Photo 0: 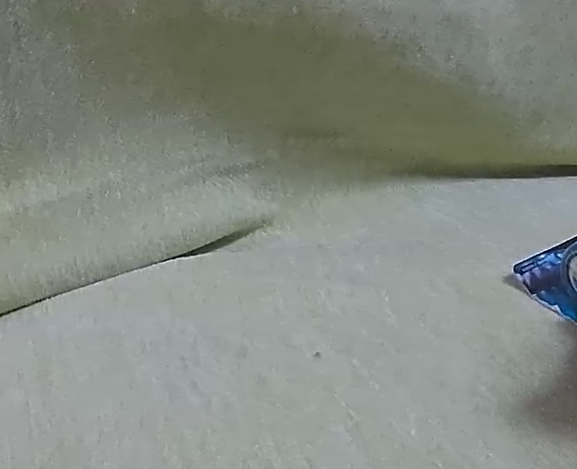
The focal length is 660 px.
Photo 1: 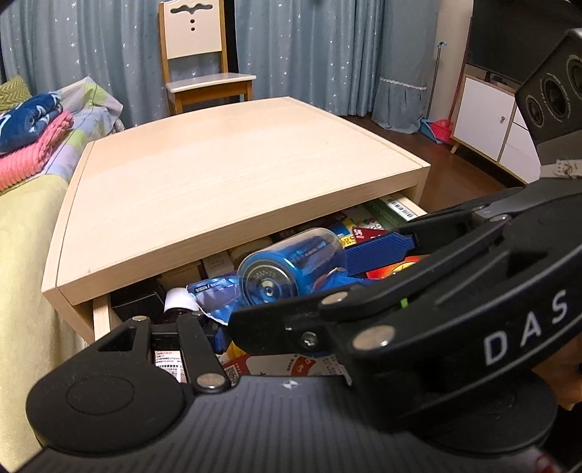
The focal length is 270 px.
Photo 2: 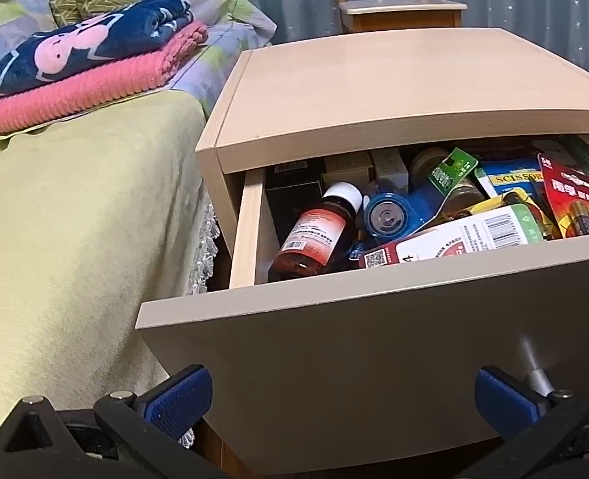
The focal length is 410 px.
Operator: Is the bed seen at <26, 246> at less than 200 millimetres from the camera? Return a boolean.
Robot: false
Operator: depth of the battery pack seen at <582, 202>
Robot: About 248 millimetres.
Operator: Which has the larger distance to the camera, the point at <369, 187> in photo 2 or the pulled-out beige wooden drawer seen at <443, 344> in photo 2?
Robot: That would be the point at <369, 187> in photo 2.
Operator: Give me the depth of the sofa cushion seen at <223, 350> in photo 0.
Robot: Around 236 millimetres.
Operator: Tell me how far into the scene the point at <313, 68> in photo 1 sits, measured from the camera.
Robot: Around 1593 millimetres.
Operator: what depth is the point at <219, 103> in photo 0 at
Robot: The point at <219, 103> in photo 0 sits about 267 millimetres away.
